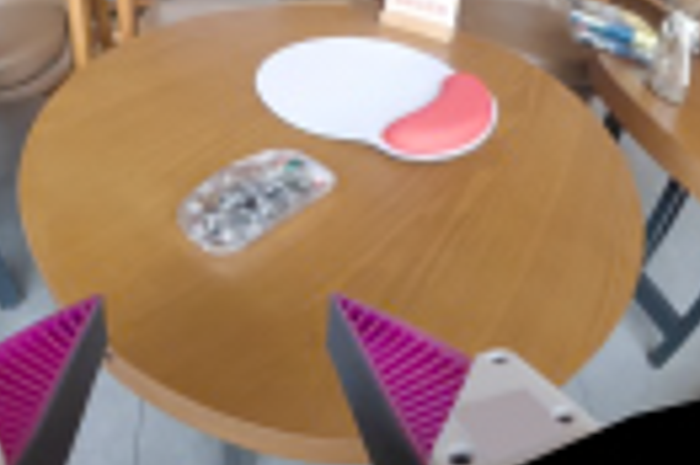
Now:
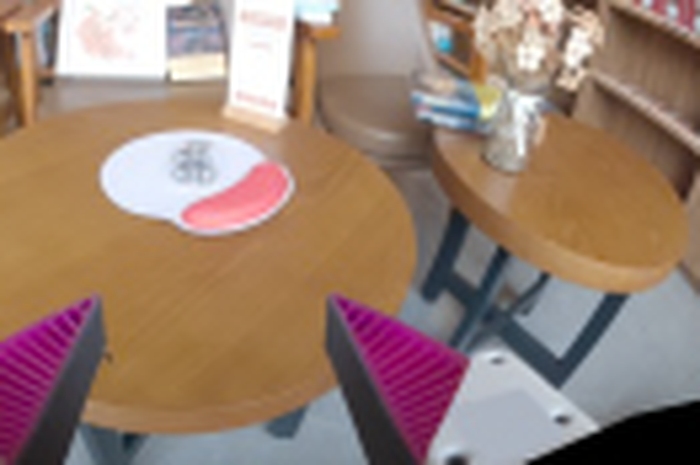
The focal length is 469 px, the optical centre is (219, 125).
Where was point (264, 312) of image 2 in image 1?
[523, 266]
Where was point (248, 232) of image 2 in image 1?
[469, 158]
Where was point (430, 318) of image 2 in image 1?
hidden
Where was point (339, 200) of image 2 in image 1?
[546, 121]
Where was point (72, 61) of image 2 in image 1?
out of view
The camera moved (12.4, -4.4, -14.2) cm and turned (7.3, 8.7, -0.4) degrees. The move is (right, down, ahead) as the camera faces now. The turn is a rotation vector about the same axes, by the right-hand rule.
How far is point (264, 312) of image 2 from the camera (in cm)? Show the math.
Same point in image 1: (523, 266)
Lens distortion: too large to triangulate
Estimated depth ≈ 41.5 cm
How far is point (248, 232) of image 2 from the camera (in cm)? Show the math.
Same point in image 1: (469, 158)
Lens distortion: too large to triangulate
Estimated depth ≈ 52.6 cm
